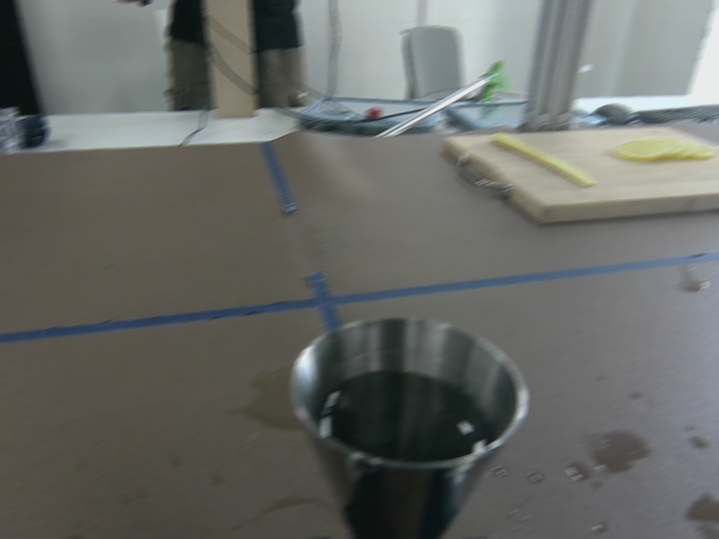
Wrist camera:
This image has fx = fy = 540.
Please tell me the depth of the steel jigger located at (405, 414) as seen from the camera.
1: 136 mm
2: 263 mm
1

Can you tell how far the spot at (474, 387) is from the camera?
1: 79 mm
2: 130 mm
2

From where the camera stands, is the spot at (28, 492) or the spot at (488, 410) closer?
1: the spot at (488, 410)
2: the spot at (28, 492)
1

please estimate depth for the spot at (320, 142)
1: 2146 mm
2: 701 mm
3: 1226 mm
2

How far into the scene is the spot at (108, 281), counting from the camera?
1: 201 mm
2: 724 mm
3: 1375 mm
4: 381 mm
4

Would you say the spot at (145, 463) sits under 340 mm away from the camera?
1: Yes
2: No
1

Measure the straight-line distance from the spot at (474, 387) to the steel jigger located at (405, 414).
19 mm

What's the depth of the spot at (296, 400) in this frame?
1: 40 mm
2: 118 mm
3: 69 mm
2

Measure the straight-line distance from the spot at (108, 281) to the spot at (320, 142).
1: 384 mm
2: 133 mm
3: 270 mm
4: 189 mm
1

